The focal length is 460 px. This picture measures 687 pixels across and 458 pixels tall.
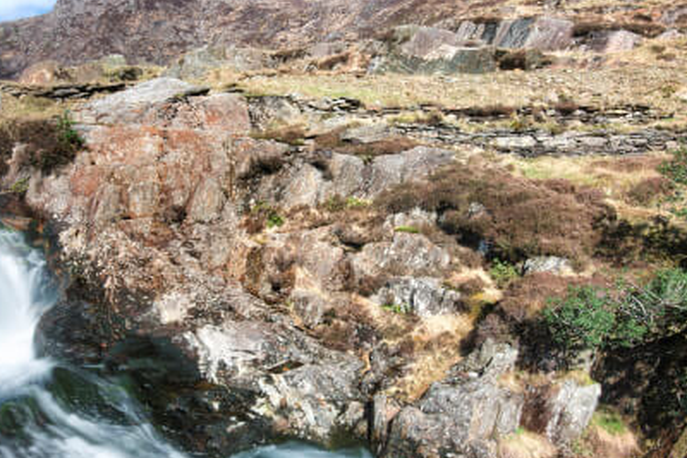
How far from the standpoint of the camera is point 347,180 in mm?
17791

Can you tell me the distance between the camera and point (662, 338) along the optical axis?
10890mm

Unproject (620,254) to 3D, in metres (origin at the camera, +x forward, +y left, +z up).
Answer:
(14.01, -7.28, -0.76)

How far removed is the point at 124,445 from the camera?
9298mm

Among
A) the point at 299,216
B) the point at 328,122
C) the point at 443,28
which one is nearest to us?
the point at 299,216

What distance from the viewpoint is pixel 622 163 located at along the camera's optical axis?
19605 millimetres

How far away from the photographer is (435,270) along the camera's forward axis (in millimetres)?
14205

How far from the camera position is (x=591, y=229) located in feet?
48.8

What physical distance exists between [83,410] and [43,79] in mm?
31069

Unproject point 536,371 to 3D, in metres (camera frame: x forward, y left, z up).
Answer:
(10.74, -4.05, -3.13)

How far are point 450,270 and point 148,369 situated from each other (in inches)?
354

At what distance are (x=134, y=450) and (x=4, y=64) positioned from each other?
2839 inches

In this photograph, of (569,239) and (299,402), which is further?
(569,239)

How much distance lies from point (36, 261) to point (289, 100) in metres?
14.8

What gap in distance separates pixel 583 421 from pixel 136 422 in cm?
961

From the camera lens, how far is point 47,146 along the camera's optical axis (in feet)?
52.5

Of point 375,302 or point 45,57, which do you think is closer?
point 375,302

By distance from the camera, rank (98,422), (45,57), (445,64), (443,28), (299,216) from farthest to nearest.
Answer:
(45,57), (443,28), (445,64), (299,216), (98,422)

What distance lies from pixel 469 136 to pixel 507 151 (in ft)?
5.98

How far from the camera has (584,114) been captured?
2407 centimetres

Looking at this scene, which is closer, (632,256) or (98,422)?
(98,422)

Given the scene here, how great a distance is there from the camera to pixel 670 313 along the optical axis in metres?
10.8

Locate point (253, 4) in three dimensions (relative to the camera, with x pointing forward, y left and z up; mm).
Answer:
(75272, 15139, 36150)
